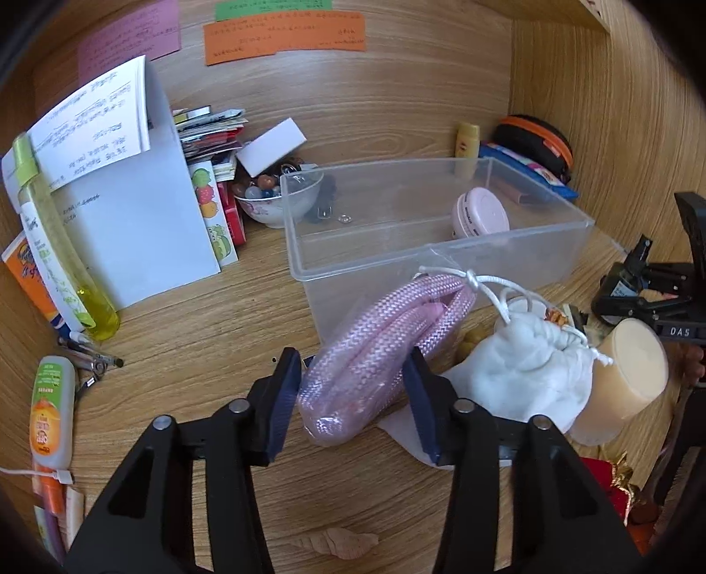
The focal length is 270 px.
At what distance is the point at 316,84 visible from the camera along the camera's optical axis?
0.28 metres

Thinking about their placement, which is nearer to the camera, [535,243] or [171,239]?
[535,243]

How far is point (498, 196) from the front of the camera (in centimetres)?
29.2

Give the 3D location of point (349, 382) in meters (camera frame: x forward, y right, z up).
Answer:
(0.103, -0.002, -0.038)

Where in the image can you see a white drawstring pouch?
[525,371]

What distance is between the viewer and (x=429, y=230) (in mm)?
293

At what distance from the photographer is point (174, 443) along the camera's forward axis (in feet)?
0.18

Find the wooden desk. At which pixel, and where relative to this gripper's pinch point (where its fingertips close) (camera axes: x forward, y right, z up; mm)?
(199,318), offset (76, -133, 7)

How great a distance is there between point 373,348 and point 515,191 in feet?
0.89

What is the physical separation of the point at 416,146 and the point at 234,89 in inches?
11.39

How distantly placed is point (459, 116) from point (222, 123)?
0.39 meters

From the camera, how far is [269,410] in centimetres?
7.6

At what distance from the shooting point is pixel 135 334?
19.1 centimetres

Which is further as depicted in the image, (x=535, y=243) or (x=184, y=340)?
(x=184, y=340)

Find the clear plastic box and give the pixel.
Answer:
(433, 221)

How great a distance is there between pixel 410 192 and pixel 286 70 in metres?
0.22

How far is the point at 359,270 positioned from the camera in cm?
13.6

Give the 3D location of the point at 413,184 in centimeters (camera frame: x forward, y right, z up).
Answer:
(27.9, 6.7, 11.2)

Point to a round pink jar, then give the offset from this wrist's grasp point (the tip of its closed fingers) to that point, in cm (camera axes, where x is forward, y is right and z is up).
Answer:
(480, 213), offset (8.9, 11.5, 10.0)

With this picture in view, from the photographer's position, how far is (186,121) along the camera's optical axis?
20.1 centimetres

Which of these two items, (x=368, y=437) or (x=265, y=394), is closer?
(x=265, y=394)
